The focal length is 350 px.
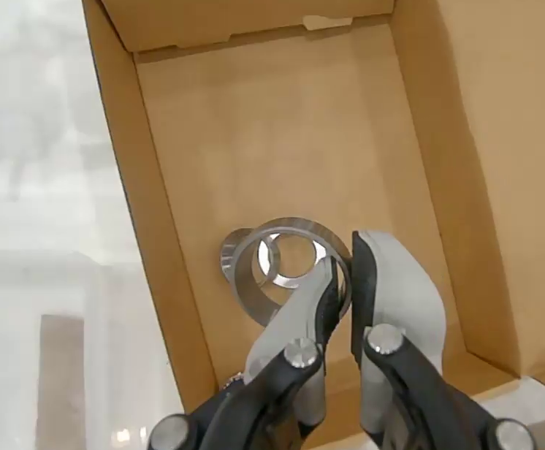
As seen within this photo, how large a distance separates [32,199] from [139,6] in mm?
157

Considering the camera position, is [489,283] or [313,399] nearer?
[313,399]

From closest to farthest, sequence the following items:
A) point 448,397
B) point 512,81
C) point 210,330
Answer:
point 448,397 → point 512,81 → point 210,330

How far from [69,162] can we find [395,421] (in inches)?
11.49

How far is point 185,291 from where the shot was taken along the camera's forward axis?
0.865 feet

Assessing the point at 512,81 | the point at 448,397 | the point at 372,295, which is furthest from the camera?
the point at 512,81

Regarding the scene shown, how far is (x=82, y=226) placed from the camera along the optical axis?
0.282 meters

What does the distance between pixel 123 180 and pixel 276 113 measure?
0.417 feet

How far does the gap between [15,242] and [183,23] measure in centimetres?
20.1

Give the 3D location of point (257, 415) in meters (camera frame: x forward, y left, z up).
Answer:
(0.072, 0.003, -0.040)

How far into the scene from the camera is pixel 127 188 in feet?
0.714

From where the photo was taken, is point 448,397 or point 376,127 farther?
point 376,127

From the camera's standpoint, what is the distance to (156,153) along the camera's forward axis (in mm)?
283

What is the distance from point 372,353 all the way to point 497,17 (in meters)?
0.239

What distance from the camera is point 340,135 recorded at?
27.9 centimetres

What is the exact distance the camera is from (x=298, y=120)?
0.281 meters

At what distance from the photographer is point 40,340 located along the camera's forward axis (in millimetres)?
277

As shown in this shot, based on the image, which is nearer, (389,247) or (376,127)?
(389,247)

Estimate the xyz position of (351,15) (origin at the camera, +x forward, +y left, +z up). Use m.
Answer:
(0.274, -0.062, 0.162)

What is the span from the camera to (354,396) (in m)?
0.248

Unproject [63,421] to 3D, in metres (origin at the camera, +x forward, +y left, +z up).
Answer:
(0.272, 0.160, -0.150)

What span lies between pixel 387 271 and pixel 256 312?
0.592 feet

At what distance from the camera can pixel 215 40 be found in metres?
0.277
